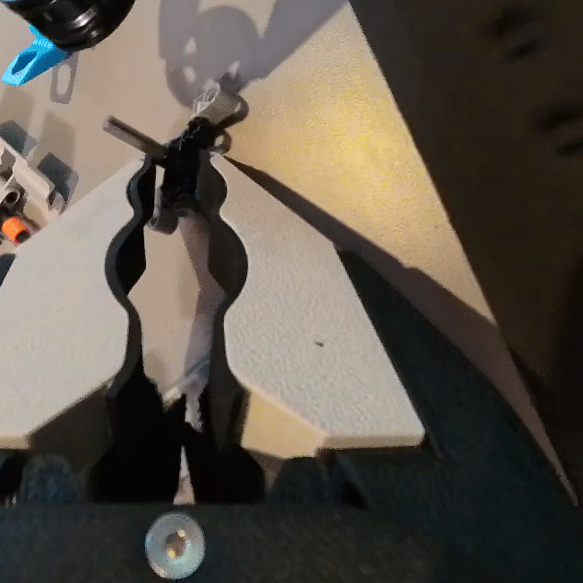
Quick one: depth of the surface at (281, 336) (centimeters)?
8.1 cm
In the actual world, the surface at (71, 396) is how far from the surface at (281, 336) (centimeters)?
3.3 cm
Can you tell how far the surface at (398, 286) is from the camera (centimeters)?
13.5 cm
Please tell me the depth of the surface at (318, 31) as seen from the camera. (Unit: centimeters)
13.2 cm
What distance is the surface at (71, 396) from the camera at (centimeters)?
6.5 cm
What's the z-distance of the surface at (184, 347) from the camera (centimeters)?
15.9 cm
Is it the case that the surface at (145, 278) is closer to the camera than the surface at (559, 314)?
nope
